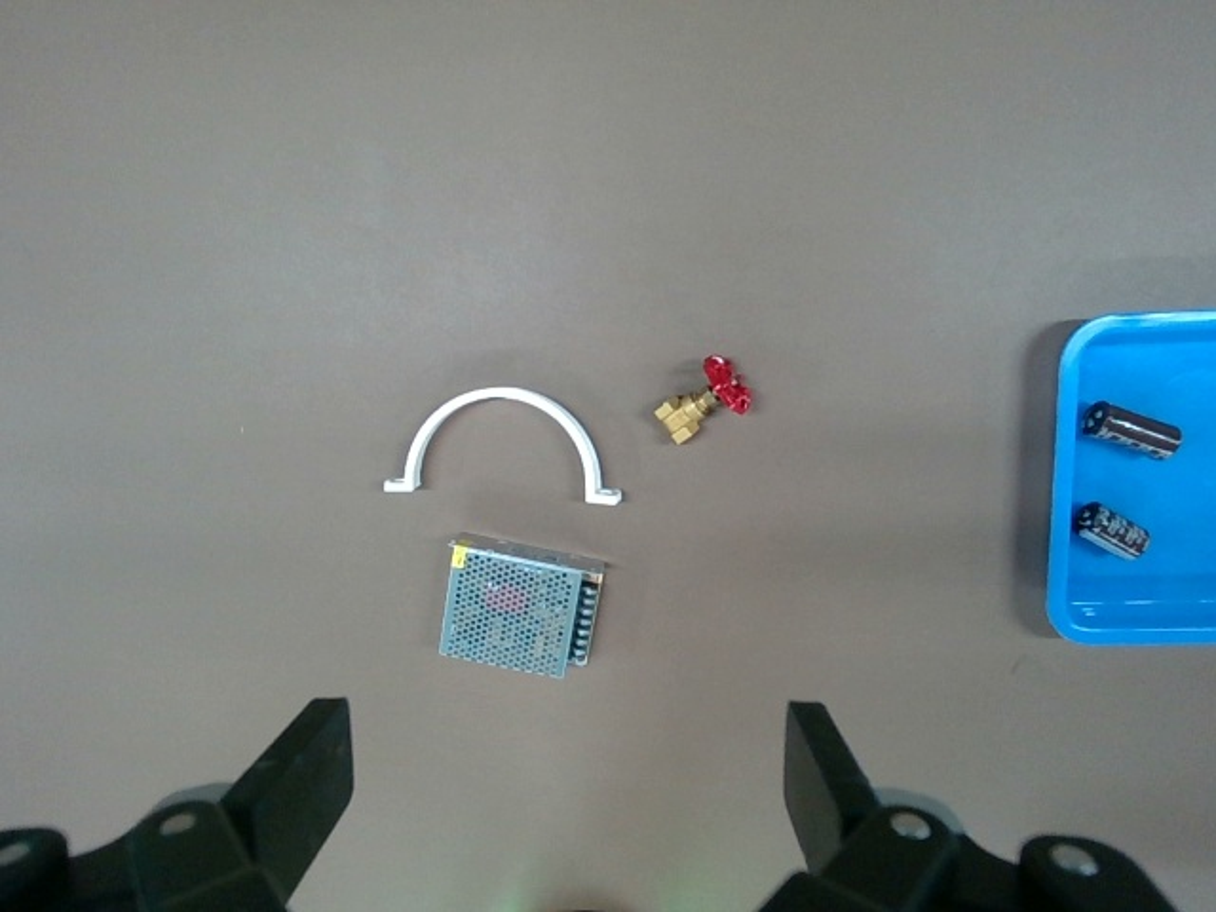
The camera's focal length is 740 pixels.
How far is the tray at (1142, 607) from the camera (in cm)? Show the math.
Actual span: about 26.5 cm
Edge pixels: (1130, 314), (1130, 645)
Span in the image = 645 - 314 = 331 px
Distance = focal length * actual span / span in the image = 740 * 26.5 / 331 = 59.2 cm
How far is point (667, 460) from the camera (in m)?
0.623
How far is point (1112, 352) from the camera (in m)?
0.581
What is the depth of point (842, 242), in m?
0.584
